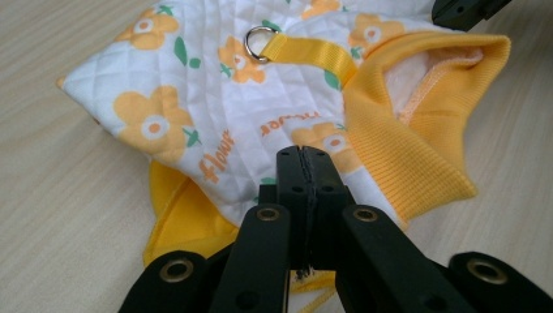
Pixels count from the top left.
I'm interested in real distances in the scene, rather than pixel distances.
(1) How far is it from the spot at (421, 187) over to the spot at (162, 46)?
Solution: 104 mm
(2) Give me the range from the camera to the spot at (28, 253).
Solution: 118 mm
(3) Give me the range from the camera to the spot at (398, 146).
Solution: 98 mm
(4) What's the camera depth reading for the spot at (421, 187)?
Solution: 92 mm
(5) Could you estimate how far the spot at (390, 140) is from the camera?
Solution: 100 mm
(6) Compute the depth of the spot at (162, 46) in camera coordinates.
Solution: 105 mm
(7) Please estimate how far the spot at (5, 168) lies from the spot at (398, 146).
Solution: 175 mm
